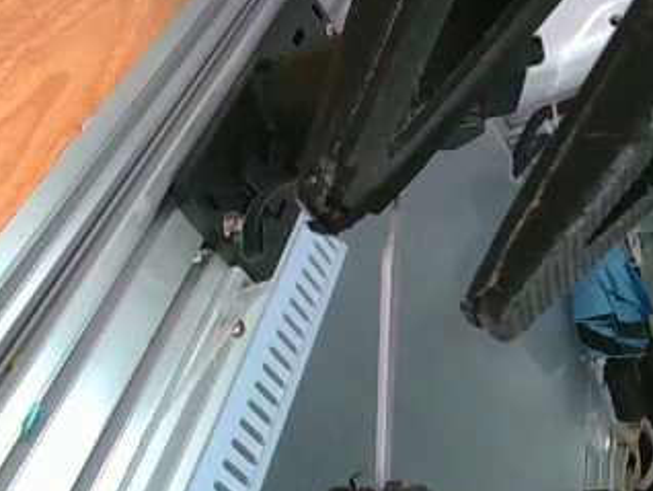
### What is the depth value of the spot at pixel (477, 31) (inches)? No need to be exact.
5 inches

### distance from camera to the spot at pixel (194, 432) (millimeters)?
352 millimeters

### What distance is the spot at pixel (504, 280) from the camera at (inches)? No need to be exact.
4 inches

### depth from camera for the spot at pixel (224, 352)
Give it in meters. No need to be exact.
0.38 meters

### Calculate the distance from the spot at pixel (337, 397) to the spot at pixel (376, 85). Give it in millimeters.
357 millimeters

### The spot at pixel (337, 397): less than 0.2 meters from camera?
no

